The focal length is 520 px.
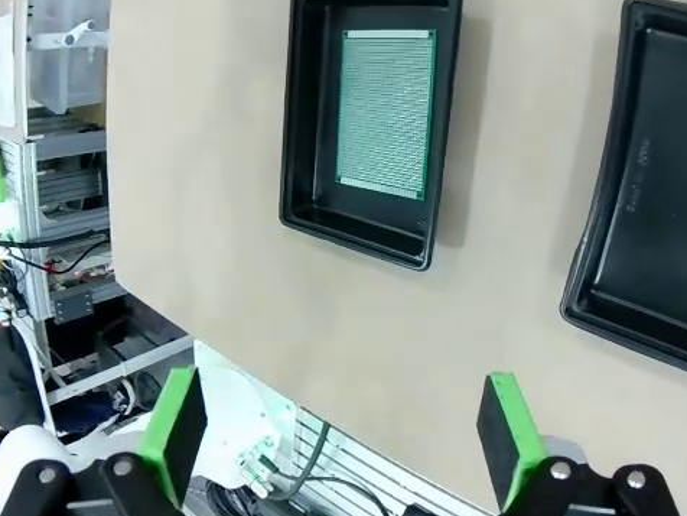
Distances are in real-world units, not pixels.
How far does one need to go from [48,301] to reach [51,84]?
0.74m

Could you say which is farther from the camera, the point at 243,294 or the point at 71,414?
the point at 71,414

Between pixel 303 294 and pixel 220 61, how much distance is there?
23.5cm

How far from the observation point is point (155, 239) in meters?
0.61

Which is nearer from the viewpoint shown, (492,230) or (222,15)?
(492,230)

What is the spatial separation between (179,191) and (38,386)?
139.5 centimetres

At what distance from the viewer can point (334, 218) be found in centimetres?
40.5

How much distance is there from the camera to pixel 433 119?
341 mm

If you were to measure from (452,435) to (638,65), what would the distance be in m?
0.30

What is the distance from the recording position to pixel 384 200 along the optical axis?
384 mm

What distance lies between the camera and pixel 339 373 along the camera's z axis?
0.46 meters

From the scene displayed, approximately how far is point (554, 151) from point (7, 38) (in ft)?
5.05

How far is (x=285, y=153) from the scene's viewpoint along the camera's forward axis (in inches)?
15.56

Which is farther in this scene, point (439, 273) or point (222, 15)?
point (222, 15)

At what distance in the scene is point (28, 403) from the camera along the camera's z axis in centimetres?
149.5

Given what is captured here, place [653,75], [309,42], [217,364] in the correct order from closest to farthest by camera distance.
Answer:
[653,75]
[309,42]
[217,364]

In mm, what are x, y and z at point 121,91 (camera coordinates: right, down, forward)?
(-278, -207, 586)

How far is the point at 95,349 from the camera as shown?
2.45 metres

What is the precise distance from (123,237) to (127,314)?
82.26 inches

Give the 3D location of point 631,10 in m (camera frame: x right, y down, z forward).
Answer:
(0.152, -0.128, 0.220)

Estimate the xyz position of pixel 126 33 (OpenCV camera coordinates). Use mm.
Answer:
(-265, -272, 552)

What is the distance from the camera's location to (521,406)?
0.12 m

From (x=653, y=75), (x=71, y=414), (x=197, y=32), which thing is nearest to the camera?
(x=653, y=75)
